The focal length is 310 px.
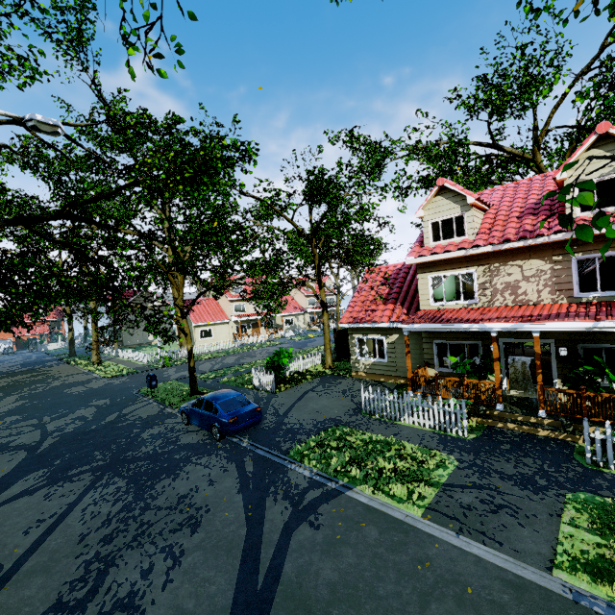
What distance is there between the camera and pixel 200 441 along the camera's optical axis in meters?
11.7

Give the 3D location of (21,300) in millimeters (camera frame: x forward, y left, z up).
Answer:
(9875, 9181, 231)

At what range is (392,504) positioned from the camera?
286 inches

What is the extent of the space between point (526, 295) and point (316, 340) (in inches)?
1156

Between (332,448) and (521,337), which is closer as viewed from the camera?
(332,448)

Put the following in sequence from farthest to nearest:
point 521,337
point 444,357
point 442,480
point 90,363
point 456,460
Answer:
1. point 90,363
2. point 444,357
3. point 521,337
4. point 456,460
5. point 442,480

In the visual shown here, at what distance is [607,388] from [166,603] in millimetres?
13491

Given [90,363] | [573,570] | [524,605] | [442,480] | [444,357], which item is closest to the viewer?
[524,605]

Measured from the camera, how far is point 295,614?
4867 mm

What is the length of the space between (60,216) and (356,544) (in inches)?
395

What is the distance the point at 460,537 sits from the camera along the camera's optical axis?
614 centimetres

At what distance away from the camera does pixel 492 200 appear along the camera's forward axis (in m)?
14.3

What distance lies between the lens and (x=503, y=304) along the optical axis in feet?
39.7

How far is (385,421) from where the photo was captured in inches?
465

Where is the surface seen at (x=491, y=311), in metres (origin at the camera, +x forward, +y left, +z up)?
(11.74, -7.03, -0.17)

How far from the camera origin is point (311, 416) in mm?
12977

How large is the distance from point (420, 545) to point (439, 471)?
265cm

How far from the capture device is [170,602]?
17.2 feet

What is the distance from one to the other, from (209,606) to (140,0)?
30.2 ft

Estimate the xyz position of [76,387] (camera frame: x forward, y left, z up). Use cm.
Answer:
(2338, 1757, -610)

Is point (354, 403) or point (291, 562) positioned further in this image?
point (354, 403)

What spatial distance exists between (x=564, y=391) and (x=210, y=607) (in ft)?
35.5

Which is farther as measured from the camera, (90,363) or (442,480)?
(90,363)
